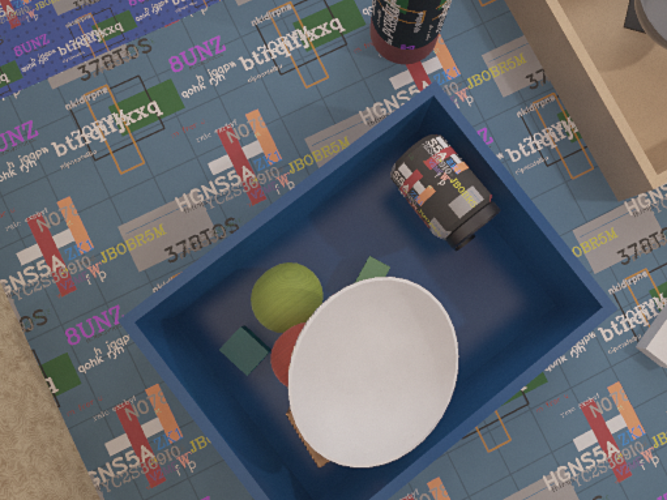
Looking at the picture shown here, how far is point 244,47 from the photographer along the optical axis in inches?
26.24

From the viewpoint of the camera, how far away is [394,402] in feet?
1.78

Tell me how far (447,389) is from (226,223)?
0.33 meters

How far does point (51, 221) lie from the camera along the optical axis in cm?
65.1

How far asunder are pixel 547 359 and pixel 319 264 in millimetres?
282

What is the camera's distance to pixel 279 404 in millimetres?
622

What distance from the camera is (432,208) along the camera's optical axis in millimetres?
531

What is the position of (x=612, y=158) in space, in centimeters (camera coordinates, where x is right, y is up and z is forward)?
(33.7, 11.0, 60.7)

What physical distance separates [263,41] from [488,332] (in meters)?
0.46

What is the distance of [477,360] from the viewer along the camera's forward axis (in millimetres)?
621

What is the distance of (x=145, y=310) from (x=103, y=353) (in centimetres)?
16.1

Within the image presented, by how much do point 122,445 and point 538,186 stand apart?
59.8 centimetres

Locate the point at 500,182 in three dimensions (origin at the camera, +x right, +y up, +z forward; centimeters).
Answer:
(17.3, 7.0, 52.8)

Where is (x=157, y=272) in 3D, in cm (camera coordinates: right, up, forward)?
(-21.3, -2.8, 64.3)

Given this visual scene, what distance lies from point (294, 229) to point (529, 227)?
275mm

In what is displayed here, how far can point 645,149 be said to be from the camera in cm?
64.1

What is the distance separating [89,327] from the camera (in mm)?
639

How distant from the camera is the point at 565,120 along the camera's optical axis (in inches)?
25.56
